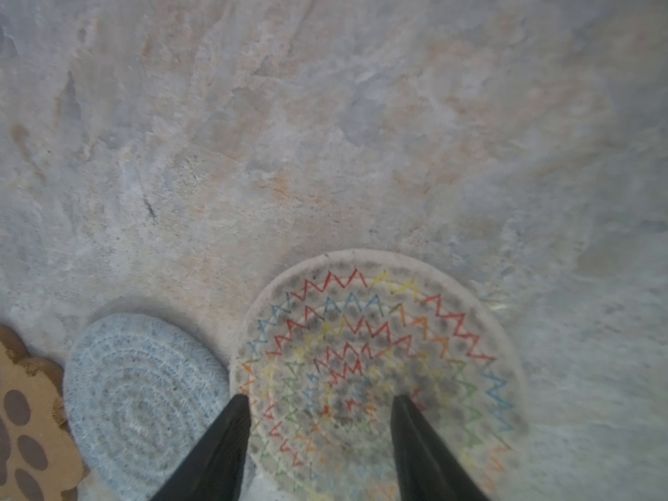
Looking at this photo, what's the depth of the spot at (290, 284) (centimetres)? The depth is 10.4 centimetres.
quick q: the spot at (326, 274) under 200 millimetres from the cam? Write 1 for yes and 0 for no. 1
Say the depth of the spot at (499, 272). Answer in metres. 0.093 metres from the camera.
